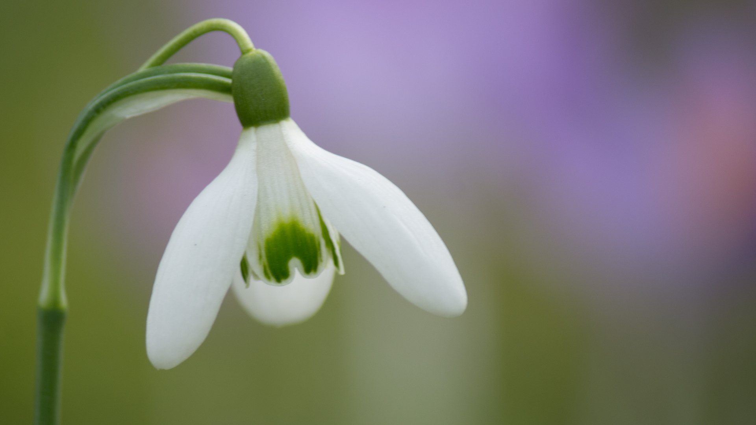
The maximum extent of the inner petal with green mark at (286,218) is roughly 1.6 cm.
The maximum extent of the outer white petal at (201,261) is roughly 2.3 cm.
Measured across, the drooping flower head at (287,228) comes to 2.6 cm.
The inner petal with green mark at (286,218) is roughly 0.7 cm across.
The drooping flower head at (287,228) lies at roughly 7.3 cm from the camera.
